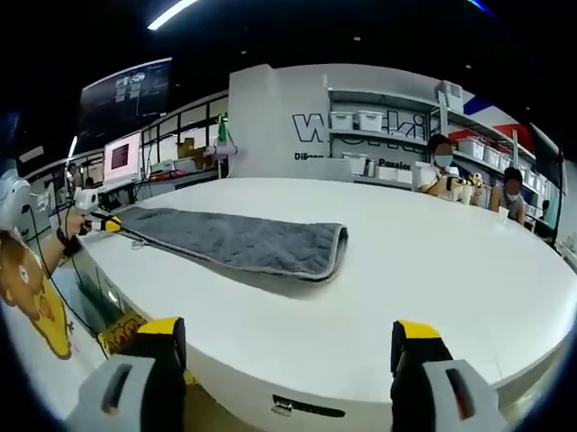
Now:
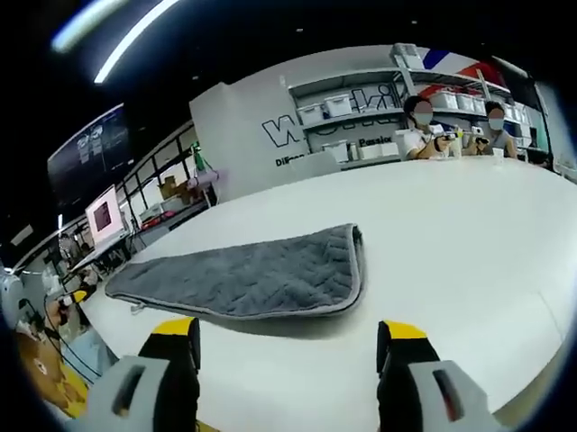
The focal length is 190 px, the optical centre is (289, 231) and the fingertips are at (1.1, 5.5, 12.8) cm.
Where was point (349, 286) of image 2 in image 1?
[324, 267]
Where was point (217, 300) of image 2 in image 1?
[217, 251]
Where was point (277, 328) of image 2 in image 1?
[263, 283]
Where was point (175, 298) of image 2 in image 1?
[178, 242]
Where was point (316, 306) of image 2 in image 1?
[297, 271]
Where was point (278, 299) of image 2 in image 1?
[268, 261]
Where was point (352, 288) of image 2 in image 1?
[326, 269]
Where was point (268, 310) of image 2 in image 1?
[259, 267]
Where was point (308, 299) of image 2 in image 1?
[291, 266]
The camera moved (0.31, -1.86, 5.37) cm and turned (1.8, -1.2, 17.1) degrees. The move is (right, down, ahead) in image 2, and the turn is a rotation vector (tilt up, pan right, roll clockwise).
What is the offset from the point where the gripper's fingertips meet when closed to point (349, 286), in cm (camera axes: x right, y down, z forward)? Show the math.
Match in image 1: (324, 267)
Lens distortion: too large to triangulate
Depth by eye ≈ 17.3 cm
Right of the camera ≈ 5.8 cm
Down from the camera ≈ 5.4 cm
Offset = (right, down, depth) − fingertips = (5.8, 5.4, 17.3) − (1.1, 5.5, 12.8) = (4.7, -0.1, 4.5) cm
Would closing now pinch that exact spot? no
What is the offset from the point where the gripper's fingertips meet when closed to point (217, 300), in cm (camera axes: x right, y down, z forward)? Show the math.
Match in image 1: (217, 251)
Lens distortion: too large to triangulate
Depth by eye ≈ 21.6 cm
Right of the camera ≈ -9.1 cm
Down from the camera ≈ 8.6 cm
Offset = (right, down, depth) − fingertips = (-9.1, 8.6, 21.6) − (1.1, 5.5, 12.8) = (-10.2, 3.1, 8.8) cm
Would closing now pinch that exact spot? no
